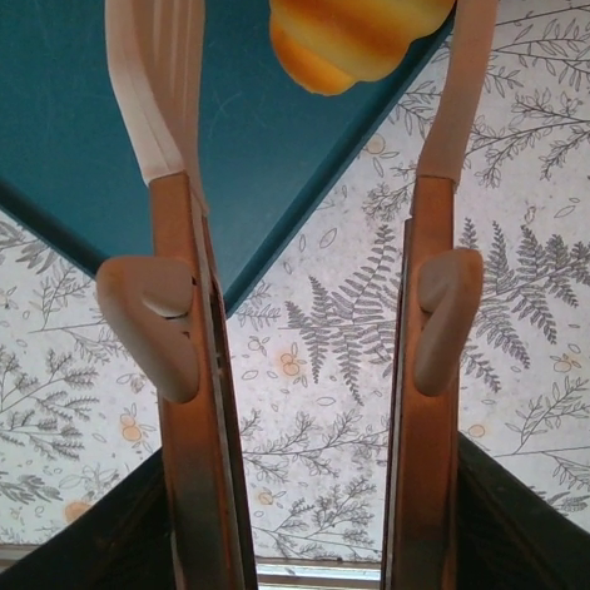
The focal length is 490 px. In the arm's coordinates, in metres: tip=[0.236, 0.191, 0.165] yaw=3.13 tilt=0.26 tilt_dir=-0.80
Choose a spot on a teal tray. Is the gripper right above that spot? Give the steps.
Teal tray: at (28, 114)
Going straight down, the gripper lands at: (369, 269)
Gap right in the image ≈ -0.169 m
Gap up in the image ≈ 0.079 m
Image right, in the arm's axes = (cos(yaw), sin(yaw)) = (cos(3.13), sin(3.13)) = (-1.000, 0.012)
Image up, in the arm's axes = (-sin(yaw), cos(yaw)) = (-0.012, -1.000)
Move = gap right × image right + gap up × image up = -0.169 × (-1.000, 0.012) + 0.079 × (-0.012, -1.000) = (0.168, -0.081) m
Goal = tip + move = (0.236, 0.191) + (0.168, -0.081) = (0.404, 0.110) m
Length of the move = √(0.168² + (-0.081)²) = 0.187 m
Lined up (within 0.02 m)? 0.187 ≥ 0.02, so no
